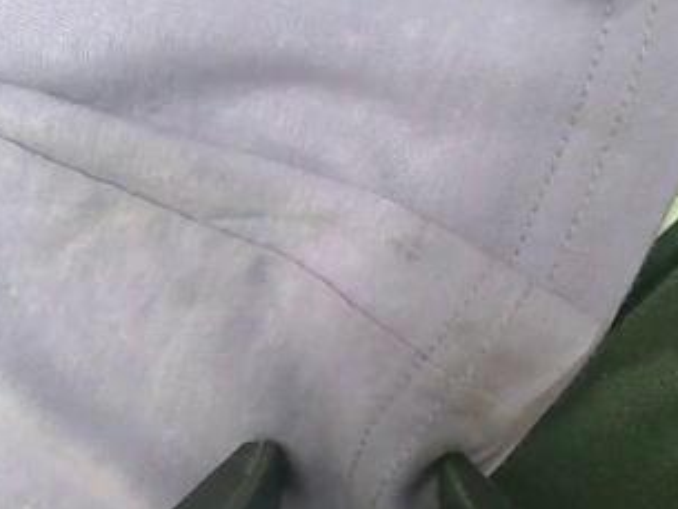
What's the range from the camera to the point at 674,221? Measure in inches.
I'd say 5.4 inches.

Could you estimate how far the point at 174,76 is from the camera? Measure in inches.
5.5 inches or so.

Find the distance between the point at 561,158 and the camera. Measure in inches.
Maybe 5.3 inches.

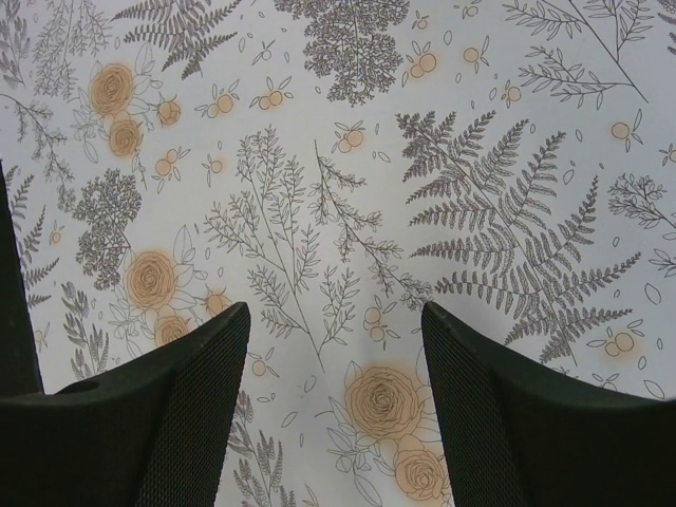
What's the range from the camera to the point at 500,93? Measure in inches.
I'd say 8.9 inches.

Could you estimate how far the point at 149,33 is from the camera? Measure in inches.
11.7 inches or so.

Find the distance between the point at 530,439 and the camera. Measure in inches.
Maybe 2.6 inches.

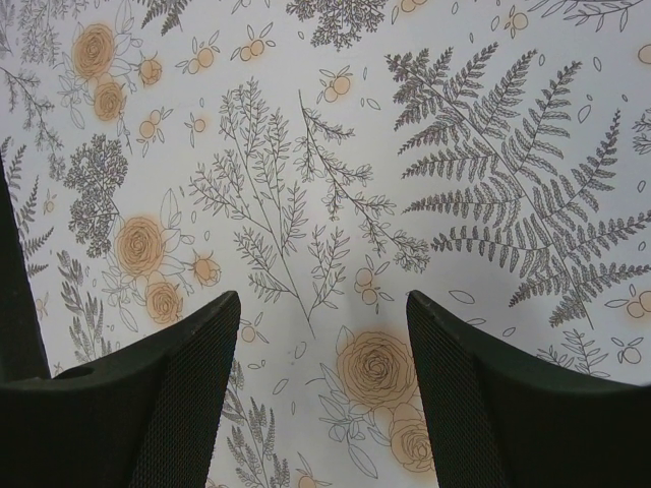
What's the range from the camera to the point at 339,135? Measure in inches.
I'd say 8.6 inches.

Could you estimate how far the point at 220,161 is from the camera? Measure in inches.
9.6 inches or so.

Find the distance between the point at 128,283 and the camera. Measure in inches.
Maybe 10.4 inches.

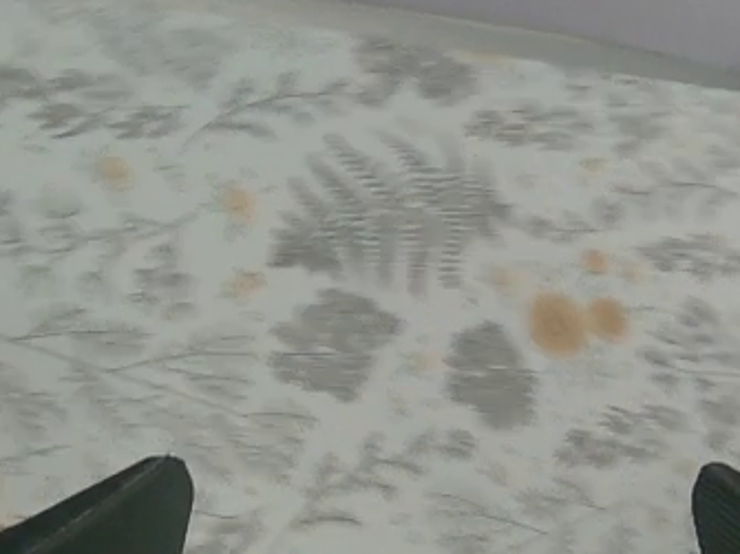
What's the range from the camera to the point at 237,93? Measure in inches.
I'd say 18.0 inches.

Could you estimate how far the point at 82,497 is from the camera? Measure in inches.
4.9 inches or so.

Find the distance between the point at 60,279 and the camera. Measure in inches.
Maybe 15.1 inches.

